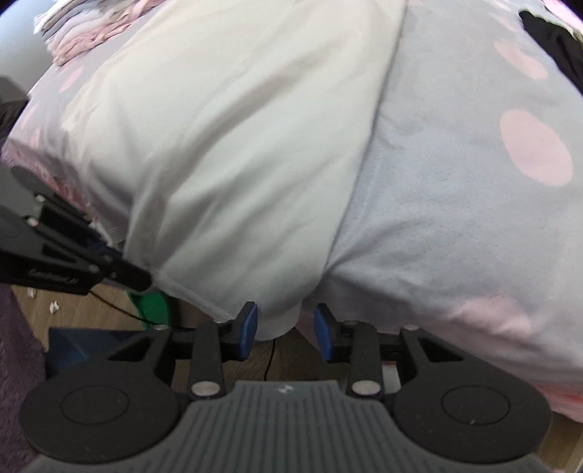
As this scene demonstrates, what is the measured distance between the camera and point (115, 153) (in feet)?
0.621

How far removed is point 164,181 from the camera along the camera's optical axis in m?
0.169

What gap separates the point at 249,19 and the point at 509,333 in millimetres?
362

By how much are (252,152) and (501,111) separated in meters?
0.182

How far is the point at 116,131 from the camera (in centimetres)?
19.4

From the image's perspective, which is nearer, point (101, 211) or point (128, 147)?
point (128, 147)

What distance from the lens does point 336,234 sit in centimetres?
13.9

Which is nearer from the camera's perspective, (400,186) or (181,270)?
(400,186)

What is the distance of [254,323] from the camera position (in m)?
0.113

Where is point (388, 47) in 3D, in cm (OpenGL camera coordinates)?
(8.3, 16.5, -17.1)

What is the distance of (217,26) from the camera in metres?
0.230

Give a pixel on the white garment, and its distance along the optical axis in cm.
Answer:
(237, 145), 15.8 cm

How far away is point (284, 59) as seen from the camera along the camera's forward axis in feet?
0.583

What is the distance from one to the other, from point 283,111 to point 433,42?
169 millimetres

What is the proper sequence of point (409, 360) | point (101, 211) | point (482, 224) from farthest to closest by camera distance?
point (101, 211)
point (482, 224)
point (409, 360)

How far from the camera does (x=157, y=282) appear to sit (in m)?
0.197

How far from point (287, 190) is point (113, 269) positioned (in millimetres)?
137

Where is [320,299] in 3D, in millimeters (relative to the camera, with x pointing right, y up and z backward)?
(19, -32, -159)
